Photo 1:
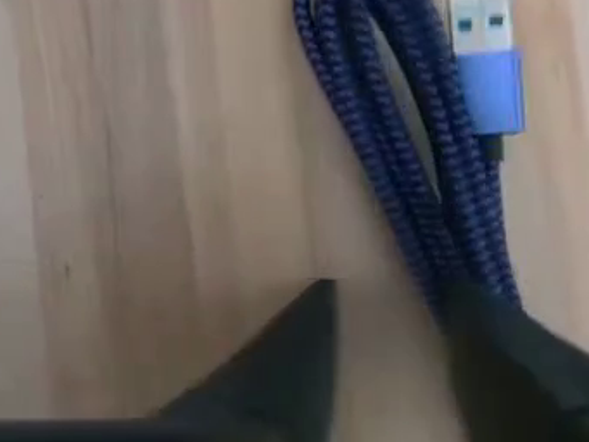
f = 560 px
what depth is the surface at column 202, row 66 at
94 millimeters.

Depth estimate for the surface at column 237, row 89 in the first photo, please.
It's about 95 millimeters away.

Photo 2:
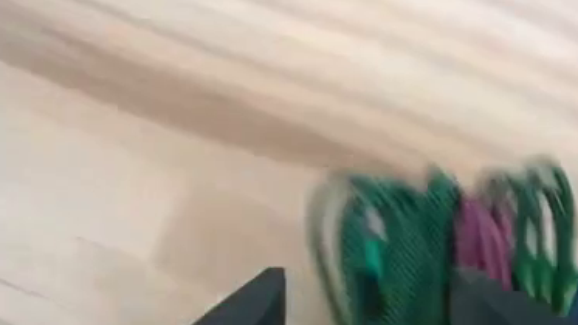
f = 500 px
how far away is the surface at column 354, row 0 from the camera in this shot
282 millimeters or so.

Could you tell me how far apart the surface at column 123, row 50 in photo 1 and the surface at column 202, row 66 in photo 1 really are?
Roughly 13 millimeters in a straight line.

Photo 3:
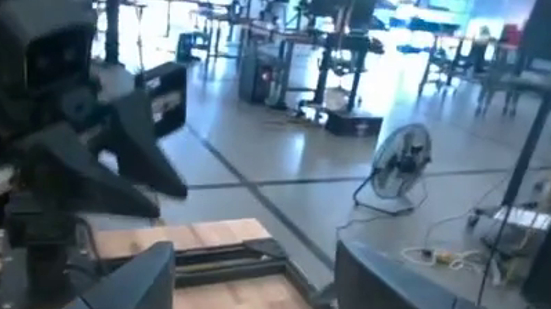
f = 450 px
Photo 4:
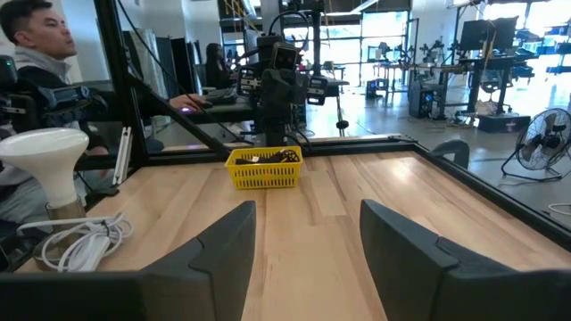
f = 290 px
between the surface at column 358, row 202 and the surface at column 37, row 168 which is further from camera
Looks like the surface at column 358, row 202.

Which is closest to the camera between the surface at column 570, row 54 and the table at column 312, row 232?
The table at column 312, row 232 is nearer the lens.

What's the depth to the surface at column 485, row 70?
Around 3997 millimeters.

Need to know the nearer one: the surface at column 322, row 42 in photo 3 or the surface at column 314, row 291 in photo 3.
the surface at column 314, row 291 in photo 3

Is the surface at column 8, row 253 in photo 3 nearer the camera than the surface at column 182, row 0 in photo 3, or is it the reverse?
The surface at column 8, row 253 in photo 3 is closer.

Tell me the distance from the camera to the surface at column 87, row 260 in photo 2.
The surface at column 87, row 260 in photo 2 sits about 232 millimeters away.

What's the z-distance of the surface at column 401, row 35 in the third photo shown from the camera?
About 5396 millimeters from the camera.

